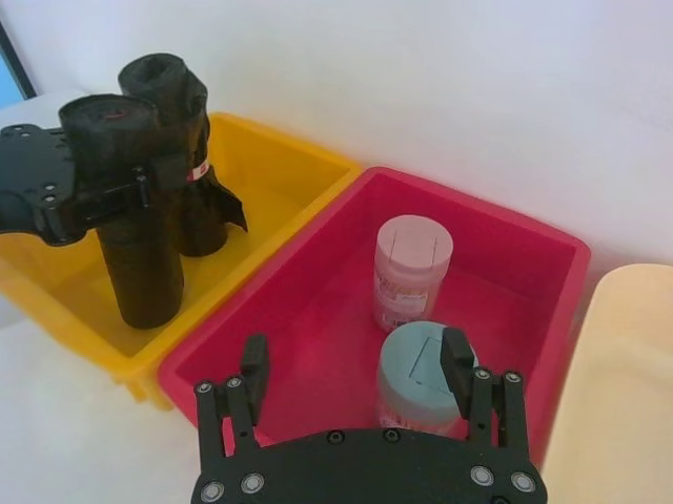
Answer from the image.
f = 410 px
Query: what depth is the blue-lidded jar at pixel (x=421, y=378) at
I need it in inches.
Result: 7.8 in
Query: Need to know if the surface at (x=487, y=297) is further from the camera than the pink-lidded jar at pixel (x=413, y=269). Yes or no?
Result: Yes
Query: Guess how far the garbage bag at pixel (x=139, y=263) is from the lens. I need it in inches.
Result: 10.3 in
